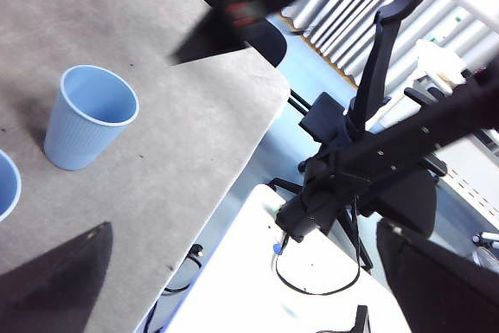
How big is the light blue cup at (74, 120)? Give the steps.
Real size: about 12.1 cm
Opposite edges: (44, 150), (119, 76)
Size in the image = sqrt((119 - 44)^2 + (150 - 76)^2) = 105 px
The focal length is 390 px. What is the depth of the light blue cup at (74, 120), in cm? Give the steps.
Depth = focal length * real size / size in the image = 390 * 12.1 / 105 = 44.9 cm
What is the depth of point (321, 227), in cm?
61.8
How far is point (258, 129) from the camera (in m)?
0.759
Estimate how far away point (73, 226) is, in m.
0.433
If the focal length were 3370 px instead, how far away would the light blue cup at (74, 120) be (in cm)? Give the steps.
Depth = focal length * real size / size in the image = 3370 * 12.1 / 105 = 388.4 cm
